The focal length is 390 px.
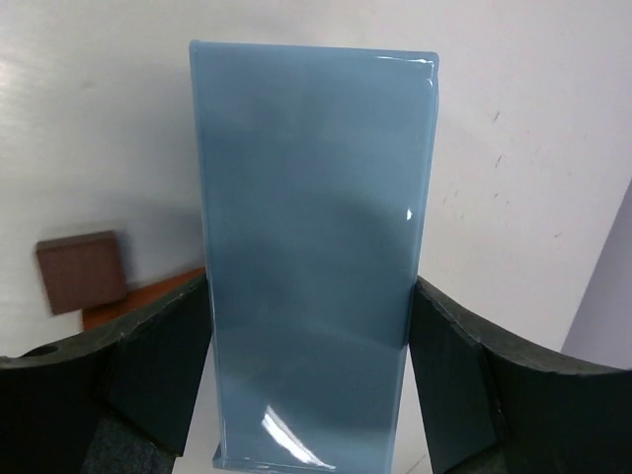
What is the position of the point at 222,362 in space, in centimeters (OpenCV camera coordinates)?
(-3.7, 4.6, 13.8)

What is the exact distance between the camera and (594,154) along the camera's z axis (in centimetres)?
40.4

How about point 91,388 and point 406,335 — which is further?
point 406,335

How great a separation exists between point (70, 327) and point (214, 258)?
0.338 feet

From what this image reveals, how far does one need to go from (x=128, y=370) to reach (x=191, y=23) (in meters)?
0.15

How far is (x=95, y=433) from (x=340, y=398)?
0.09 m

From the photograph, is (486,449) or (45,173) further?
(45,173)

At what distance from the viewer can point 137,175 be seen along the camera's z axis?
0.18 m

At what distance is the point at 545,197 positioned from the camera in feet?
1.22

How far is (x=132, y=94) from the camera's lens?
0.17m

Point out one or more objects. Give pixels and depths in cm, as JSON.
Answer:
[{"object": "dark red block", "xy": [83, 272], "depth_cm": 16.1}, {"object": "blue tray", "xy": [311, 197], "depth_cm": 11.9}]

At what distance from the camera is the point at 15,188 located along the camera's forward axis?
15.3 centimetres

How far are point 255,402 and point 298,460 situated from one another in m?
0.03

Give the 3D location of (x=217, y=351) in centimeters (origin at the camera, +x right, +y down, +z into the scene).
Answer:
(-3.8, 4.1, 13.7)

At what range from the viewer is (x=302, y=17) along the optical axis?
19.7cm

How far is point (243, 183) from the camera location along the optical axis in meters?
0.12

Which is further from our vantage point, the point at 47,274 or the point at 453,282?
the point at 453,282

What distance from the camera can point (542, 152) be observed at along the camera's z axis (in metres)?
0.35
